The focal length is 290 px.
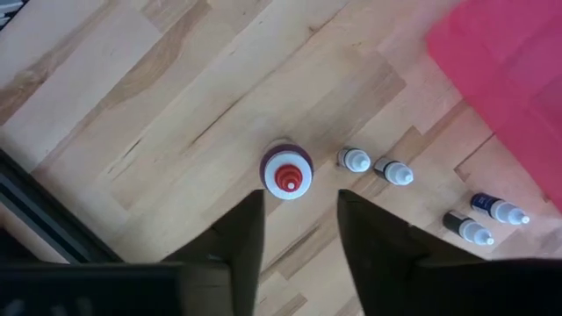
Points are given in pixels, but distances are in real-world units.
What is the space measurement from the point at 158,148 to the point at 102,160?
0.170 ft

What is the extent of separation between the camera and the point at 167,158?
255mm

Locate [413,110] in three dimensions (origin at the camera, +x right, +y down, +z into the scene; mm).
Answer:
(120, -43, 256)

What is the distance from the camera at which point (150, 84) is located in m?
0.248

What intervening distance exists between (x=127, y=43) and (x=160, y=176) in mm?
119

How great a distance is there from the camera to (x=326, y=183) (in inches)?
10.30

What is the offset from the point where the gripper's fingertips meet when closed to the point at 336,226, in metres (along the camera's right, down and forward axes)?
(0.043, 0.046, 0.157)

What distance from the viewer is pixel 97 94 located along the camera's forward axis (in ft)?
0.814

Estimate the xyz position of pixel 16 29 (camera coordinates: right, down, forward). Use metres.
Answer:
(-0.224, -0.109, 0.241)

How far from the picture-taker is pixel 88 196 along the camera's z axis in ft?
0.845

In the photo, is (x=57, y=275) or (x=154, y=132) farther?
(x=154, y=132)

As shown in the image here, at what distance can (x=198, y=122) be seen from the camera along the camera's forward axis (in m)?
0.253

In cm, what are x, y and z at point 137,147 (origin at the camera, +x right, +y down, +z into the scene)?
(-12.7, -0.9, 25.4)

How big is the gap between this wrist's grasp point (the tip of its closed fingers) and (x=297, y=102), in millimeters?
159

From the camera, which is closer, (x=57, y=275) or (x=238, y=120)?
(x=57, y=275)

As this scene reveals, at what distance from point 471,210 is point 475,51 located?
0.145m

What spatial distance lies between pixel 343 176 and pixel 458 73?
0.138m

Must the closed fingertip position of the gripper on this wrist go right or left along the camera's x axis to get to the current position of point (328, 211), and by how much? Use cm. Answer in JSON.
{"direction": "right", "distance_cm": 3.5}

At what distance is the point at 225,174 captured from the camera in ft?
0.847

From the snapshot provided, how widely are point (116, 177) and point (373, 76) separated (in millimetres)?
247

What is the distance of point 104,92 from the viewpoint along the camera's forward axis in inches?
9.76

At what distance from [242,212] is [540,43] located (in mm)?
317

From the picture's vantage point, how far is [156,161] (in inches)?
10.06

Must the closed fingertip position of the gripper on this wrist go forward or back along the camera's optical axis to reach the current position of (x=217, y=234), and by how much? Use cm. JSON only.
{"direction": "back", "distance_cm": 3.9}
